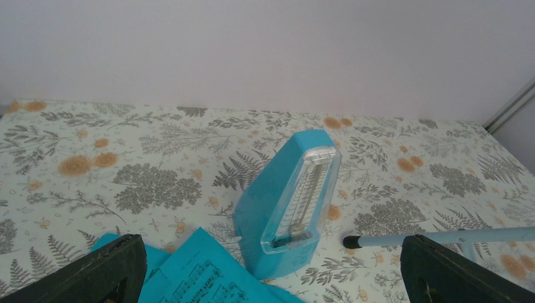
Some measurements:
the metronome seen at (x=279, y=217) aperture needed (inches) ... 4.1
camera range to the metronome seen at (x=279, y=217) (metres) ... 0.298
